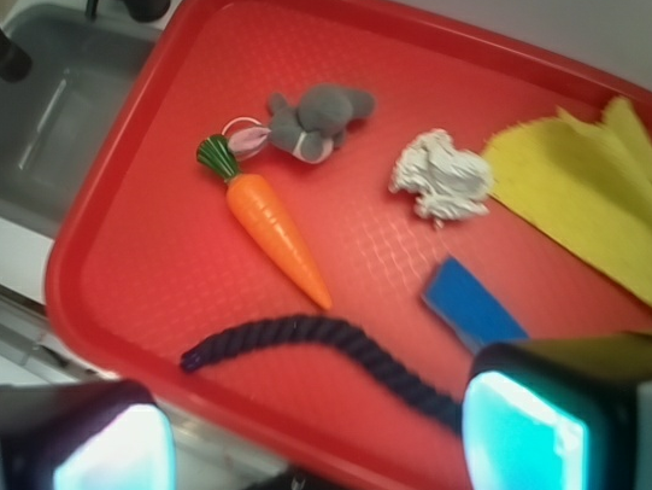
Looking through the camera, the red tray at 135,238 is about 0.229 m away.
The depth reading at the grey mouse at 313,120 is 0.219 m.
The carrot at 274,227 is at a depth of 0.214 m.
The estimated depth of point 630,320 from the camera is 0.213 m.
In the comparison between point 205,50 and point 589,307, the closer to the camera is point 589,307.
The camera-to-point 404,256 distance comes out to 0.222 m.
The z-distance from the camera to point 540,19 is 0.225 m.
